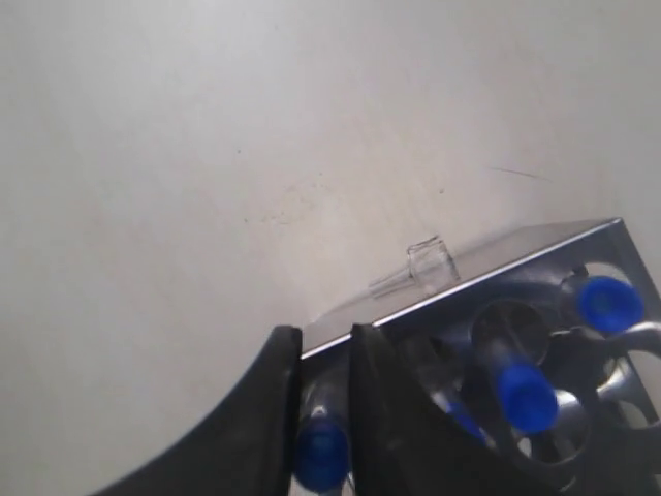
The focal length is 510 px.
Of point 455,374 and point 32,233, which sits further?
point 32,233

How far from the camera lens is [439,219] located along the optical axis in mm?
235

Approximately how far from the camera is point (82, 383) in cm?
24.2

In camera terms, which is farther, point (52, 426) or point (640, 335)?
point (52, 426)

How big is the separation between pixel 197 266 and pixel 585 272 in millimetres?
166

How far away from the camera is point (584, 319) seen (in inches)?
4.51

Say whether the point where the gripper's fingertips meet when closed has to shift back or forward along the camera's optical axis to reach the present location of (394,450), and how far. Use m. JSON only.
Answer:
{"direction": "back", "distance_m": 0.050}

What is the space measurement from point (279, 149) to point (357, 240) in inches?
2.26

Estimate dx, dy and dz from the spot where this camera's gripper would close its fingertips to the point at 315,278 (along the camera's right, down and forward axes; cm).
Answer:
(-0.6, -0.8, 11.7)

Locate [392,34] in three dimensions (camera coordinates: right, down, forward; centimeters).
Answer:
(3.0, -9.1, 24.3)

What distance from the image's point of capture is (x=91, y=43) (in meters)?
0.26

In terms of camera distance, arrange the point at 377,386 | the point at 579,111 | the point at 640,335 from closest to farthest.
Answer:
1. the point at 377,386
2. the point at 640,335
3. the point at 579,111

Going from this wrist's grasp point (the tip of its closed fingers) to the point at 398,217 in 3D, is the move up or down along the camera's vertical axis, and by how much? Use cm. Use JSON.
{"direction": "up", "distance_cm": 3.6}

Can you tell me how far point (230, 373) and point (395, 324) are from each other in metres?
0.12

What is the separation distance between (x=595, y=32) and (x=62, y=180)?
261mm

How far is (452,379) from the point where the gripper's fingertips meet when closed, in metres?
0.04

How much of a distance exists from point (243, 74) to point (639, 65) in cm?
18.3

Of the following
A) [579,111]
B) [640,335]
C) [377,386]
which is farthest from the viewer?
[579,111]

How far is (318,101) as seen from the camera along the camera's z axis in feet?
0.80

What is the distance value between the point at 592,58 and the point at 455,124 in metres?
0.07

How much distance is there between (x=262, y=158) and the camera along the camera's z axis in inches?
9.59

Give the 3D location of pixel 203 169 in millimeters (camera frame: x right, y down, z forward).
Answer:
(-60, -28, 245)

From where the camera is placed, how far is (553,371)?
5.65 inches

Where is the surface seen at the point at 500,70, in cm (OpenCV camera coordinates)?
(7.9, -7.3, 23.8)

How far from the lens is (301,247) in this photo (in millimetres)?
239

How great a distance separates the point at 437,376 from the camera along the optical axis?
0.467ft
